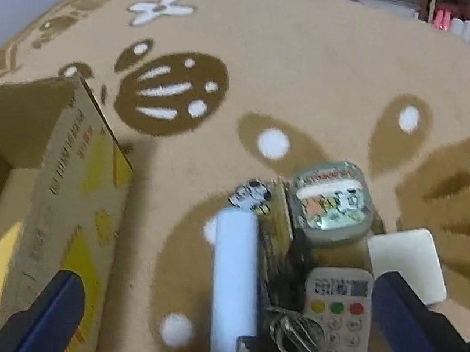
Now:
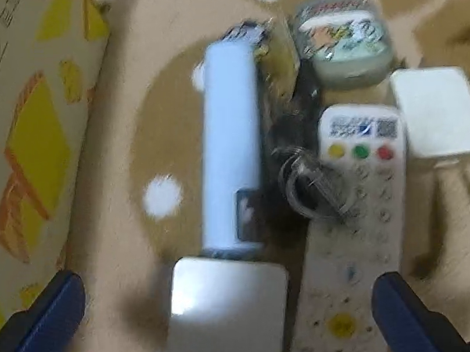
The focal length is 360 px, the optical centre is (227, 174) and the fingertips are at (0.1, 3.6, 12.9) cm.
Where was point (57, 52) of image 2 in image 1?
[92, 204]
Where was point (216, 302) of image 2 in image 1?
out of view
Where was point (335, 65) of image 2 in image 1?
[323, 232]
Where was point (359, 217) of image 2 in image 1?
out of view
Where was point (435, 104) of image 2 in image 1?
[403, 263]
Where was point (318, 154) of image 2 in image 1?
[303, 309]
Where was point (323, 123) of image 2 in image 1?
[309, 283]
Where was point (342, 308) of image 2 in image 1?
out of view
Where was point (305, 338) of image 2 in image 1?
out of view
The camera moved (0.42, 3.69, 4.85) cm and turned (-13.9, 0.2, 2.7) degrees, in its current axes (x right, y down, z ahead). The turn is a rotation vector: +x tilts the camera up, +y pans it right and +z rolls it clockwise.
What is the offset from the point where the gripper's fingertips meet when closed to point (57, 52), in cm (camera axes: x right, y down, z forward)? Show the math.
Same point in image 1: (92, 204)
Lens distortion: too large to triangulate
Depth: about 17.2 cm
Right of the camera: about -9.2 cm
Down from the camera: about -6.6 cm
From the fingertips = (right, down, depth) - fingertips = (-9.2, -6.6, 17.2) - (0.1, 3.6, 12.9) = (-9.3, -10.2, 4.3) cm
Is that point where the fingertips would close? no
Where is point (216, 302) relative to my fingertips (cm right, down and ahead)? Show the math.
Same point in image 1: out of view, so can't triangulate
Depth: about 14.4 cm
Right of the camera: about -0.5 cm
Down from the camera: about 5.4 cm
From the fingertips = (right, down, depth) - fingertips = (-0.5, 5.4, 14.4) - (0.1, 3.6, 12.9) = (-0.6, 1.8, 1.5) cm
Is that point where the fingertips would close? no
